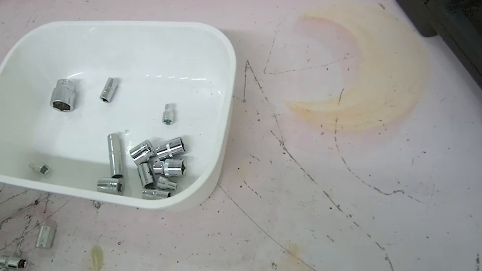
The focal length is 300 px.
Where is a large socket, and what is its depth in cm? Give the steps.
Position in the image: (64, 97)
Opposite edges: (60, 110), (68, 79)
Size in the image = sqrt((68 - 60)**2 + (110 - 79)**2) = 32 px
Actual size ~ 3.5 cm
Distance from the camera = focal length * actual size / size in the image = 300 * 3.5 / 32 = 32.8 cm
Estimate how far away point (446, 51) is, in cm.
28.9
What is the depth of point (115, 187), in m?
0.289
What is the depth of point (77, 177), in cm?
31.6
